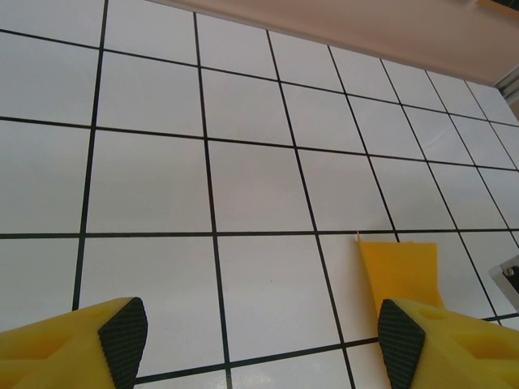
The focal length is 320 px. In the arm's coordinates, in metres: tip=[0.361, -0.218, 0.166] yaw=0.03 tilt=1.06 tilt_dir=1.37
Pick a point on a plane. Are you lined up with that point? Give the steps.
Plane: at (397, 268)
Going straight down, the gripper lands at: (175, 358)
Gap right in the picture ≈ 0.206 m
Gap up in the picture ≈ 0.086 m
Picture right, in the arm's axes = (cos(yaw), sin(yaw)) = (cos(0.03), sin(0.03)) = (1.000, 0.030)
Picture up, in the arm's axes = (-sin(yaw), cos(yaw)) = (-0.030, 1.000)
Move = gap right × picture right + gap up × picture up = 0.206 × (1.000, 0.030) + 0.086 × (-0.030, 1.000) = (0.203, 0.092) m
New position = tip + move = (0.361, -0.218) + (0.203, 0.092) = (0.564, -0.126) m
Distance to move = √(0.203² + 0.092²) = 0.223 m
Lined up (within 0.02 m)? 0.223 ≥ 0.02, so no
